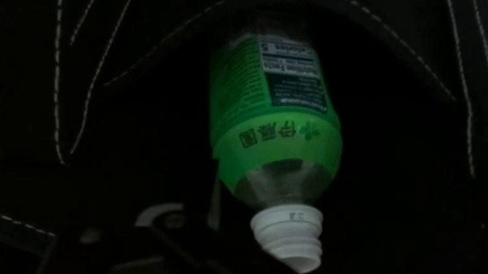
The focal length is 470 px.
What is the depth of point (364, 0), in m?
0.201
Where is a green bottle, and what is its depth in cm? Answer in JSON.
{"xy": [273, 116], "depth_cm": 20.5}
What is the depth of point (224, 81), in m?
0.230
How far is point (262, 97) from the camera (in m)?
0.212
